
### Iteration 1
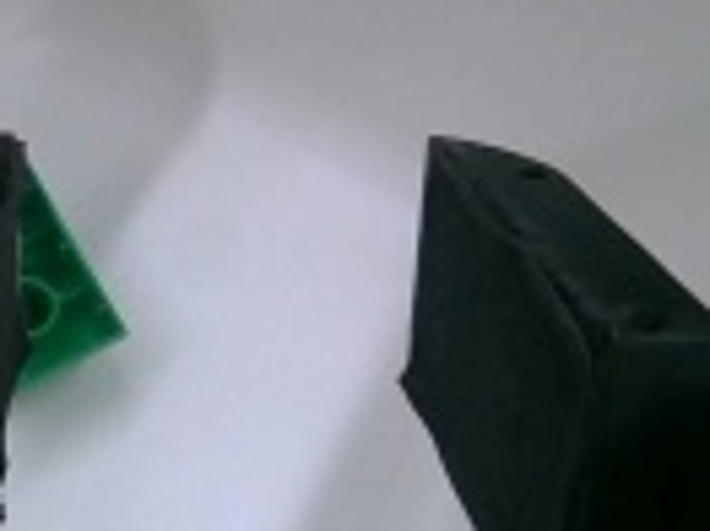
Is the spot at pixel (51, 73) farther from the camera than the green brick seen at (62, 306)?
Yes

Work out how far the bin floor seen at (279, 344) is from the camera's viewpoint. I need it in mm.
Approximately 279 mm


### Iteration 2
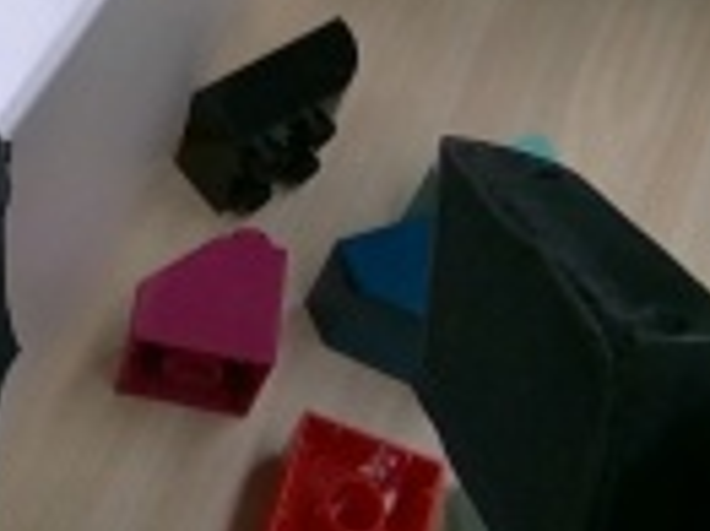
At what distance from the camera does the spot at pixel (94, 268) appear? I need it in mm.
Approximately 272 mm

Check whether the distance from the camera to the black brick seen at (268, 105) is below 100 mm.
No

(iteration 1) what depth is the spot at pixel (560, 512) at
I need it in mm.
Approximately 83 mm

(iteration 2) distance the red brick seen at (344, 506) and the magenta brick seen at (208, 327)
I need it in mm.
Approximately 48 mm


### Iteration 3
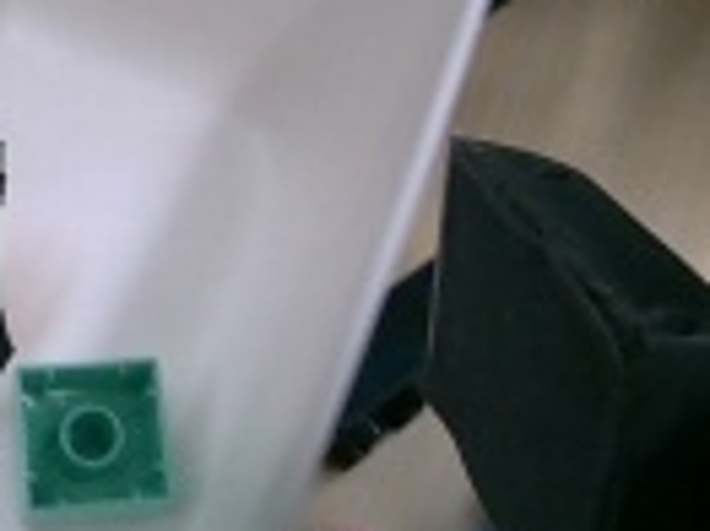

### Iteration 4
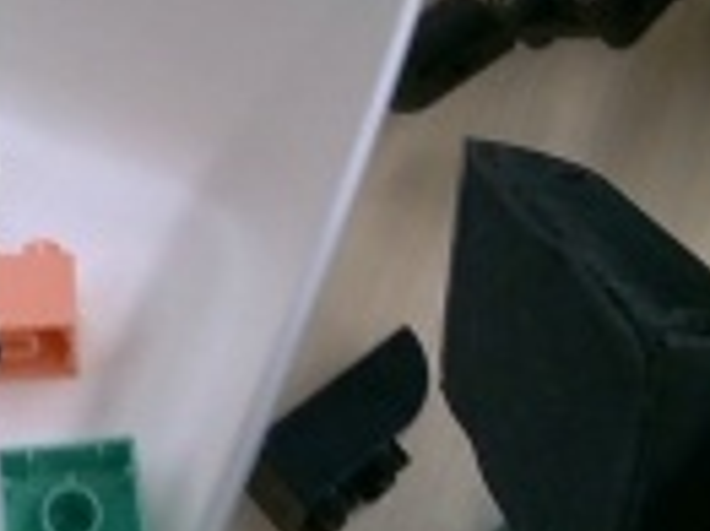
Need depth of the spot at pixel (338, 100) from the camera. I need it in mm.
Approximately 248 mm

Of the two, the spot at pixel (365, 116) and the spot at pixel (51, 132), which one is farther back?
The spot at pixel (51, 132)


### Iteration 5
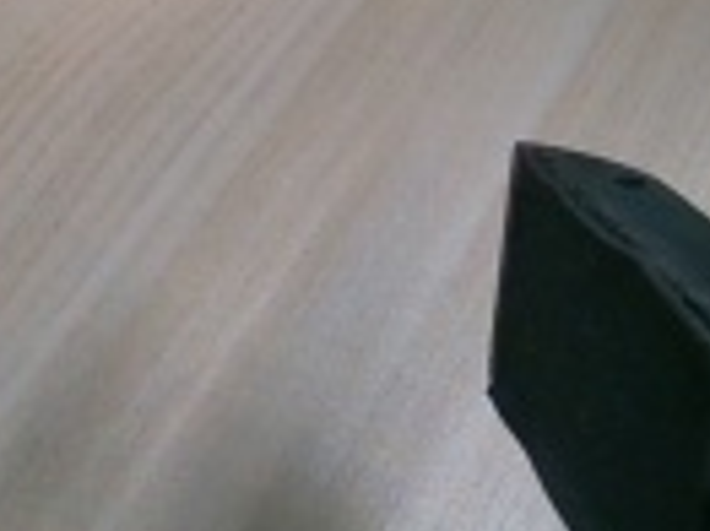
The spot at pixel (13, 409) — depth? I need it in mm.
Approximately 121 mm

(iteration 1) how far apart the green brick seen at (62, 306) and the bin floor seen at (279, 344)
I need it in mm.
Approximately 55 mm

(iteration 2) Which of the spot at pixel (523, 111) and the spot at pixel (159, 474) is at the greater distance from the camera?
The spot at pixel (523, 111)

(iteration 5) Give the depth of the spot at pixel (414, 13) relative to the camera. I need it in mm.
Approximately 158 mm

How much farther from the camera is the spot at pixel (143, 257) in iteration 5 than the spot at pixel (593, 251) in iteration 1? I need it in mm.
44 mm

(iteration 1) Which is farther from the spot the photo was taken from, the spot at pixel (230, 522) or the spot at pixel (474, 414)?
The spot at pixel (230, 522)

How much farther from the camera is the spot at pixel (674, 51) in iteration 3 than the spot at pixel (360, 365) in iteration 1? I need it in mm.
77 mm

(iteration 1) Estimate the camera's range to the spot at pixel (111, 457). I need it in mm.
Approximately 260 mm

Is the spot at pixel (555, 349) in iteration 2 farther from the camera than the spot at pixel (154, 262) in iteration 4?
No

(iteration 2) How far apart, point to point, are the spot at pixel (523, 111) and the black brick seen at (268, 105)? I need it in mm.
Approximately 92 mm

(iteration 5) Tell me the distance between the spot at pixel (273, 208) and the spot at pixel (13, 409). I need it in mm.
Approximately 39 mm

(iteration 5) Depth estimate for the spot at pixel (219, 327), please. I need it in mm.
Approximately 132 mm

